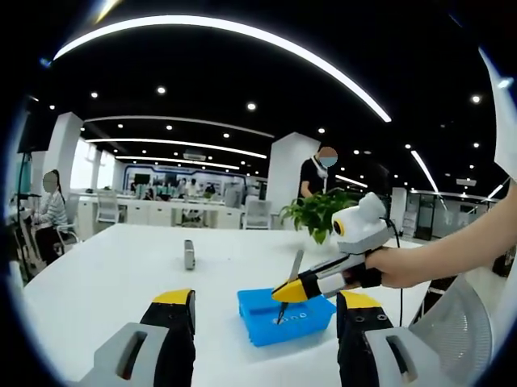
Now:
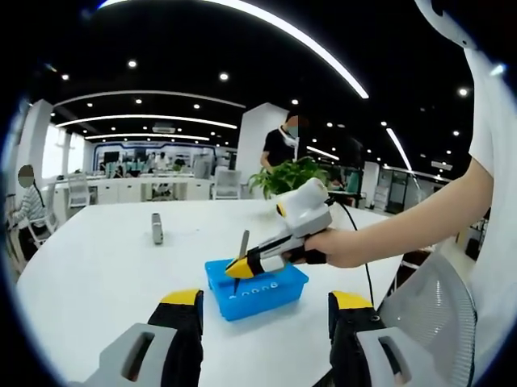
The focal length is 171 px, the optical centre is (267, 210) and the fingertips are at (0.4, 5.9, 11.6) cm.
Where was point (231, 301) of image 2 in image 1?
[261, 328]
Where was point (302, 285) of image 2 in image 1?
[330, 315]
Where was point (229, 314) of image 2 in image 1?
[257, 339]
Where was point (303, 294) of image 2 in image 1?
[330, 325]
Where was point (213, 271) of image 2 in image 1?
[246, 299]
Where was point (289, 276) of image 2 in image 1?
[318, 306]
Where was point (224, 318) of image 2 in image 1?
[253, 343]
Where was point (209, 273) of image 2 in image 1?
[241, 301]
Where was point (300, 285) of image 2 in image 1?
[328, 315]
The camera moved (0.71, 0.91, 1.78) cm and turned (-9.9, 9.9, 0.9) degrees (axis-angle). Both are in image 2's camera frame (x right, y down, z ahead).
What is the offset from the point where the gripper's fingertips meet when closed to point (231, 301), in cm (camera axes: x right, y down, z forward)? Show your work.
In image 1: (261, 328)
Lens distortion: too large to triangulate
Depth by eye ≈ 21.4 cm
Right of the camera ≈ -5.2 cm
Down from the camera ≈ 13.0 cm
From the fingertips = (right, down, depth) − fingertips = (-5.2, 13.0, 21.4) − (0.4, 5.9, 11.6) = (-5.6, 7.1, 9.8) cm
Between the fingers? no
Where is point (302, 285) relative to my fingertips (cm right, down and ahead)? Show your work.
In image 1: (330, 315)
Lens distortion: too large to triangulate
Depth by eye ≈ 28.8 cm
Right of the camera ≈ 6.3 cm
Down from the camera ≈ 13.6 cm
From the fingertips = (right, down, depth) − fingertips = (6.3, 13.6, 28.8) − (0.4, 5.9, 11.6) = (5.9, 7.7, 17.2) cm
Between the fingers? no
